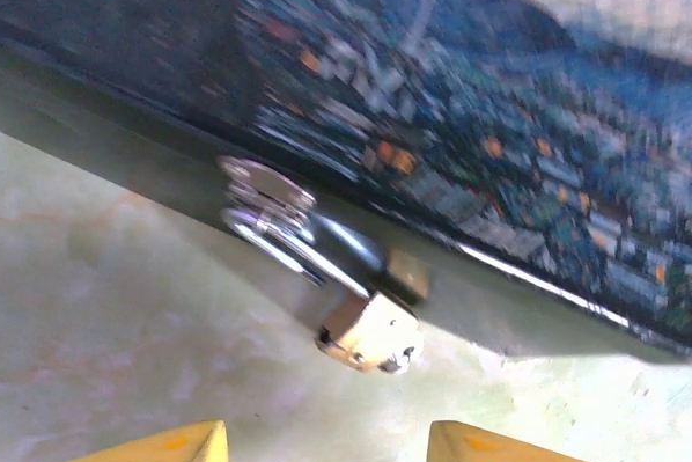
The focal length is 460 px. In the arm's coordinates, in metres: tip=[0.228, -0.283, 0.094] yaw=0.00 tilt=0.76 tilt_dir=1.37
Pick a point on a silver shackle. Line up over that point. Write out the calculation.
Silver shackle: pixel (299, 246)
Where the gripper would land: (288, 398)
Gap right in the picture: about -0.003 m
Gap up in the picture: about 0.044 m
Picture right, in the arm's axes = (cos(yaw), sin(yaw)) = (cos(0.00), sin(0.00)) = (1.000, 0.000)
Picture up, in the arm's axes = (-sin(yaw), cos(yaw)) = (0.000, 1.000)
Move = gap right * picture right + gap up * picture up = -0.003 * (1.000, 0.000) + 0.044 * (0.000, 1.000) = (-0.003, 0.044) m
New position = tip + move = (0.228, -0.283) + (-0.003, 0.044) = (0.225, -0.239) m
Distance to move = sqrt((-0.003)^2 + 0.044^2) = 0.044 m
Already lined up (within 0.02 m)? 0.044 >= 0.02, so no
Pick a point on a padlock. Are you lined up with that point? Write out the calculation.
Padlock: pixel (370, 331)
Where the gripper would land: (288, 398)
Gap right in the picture: about 0.026 m
Gap up in the picture: about 0.023 m
Picture right, in the arm's axes = (cos(yaw), sin(yaw)) = (cos(0.00), sin(0.00)) = (1.000, 0.000)
Picture up, in the arm's axes = (-sin(yaw), cos(yaw)) = (0.000, 1.000)
Move = gap right * picture right + gap up * picture up = 0.026 * (1.000, 0.000) + 0.023 * (0.000, 1.000) = (0.026, 0.023) m
New position = tip + move = (0.228, -0.283) + (0.026, 0.023) = (0.254, -0.260) m
Distance to move = sqrt(0.026^2 + 0.023^2) = 0.035 m
Lined up (within 0.02 m)? 0.035 >= 0.02, so no
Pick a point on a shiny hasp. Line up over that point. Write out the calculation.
Shiny hasp: pixel (262, 191)
Where the gripper would land: (288, 398)
Gap right in the picture: about -0.015 m
Gap up in the picture: about 0.051 m
Picture right, in the arm's axes = (cos(yaw), sin(yaw)) = (cos(0.00), sin(0.00)) = (1.000, 0.000)
Picture up, in the arm's axes = (-sin(yaw), cos(yaw)) = (0.000, 1.000)
Move = gap right * picture right + gap up * picture up = -0.015 * (1.000, 0.000) + 0.051 * (0.000, 1.000) = (-0.015, 0.051) m
New position = tip + move = (0.228, -0.283) + (-0.015, 0.051) = (0.213, -0.232) m
Distance to move = sqrt((-0.015)^2 + 0.051^2) = 0.053 m
Already lined up (within 0.02 m)? 0.053 >= 0.02, so no
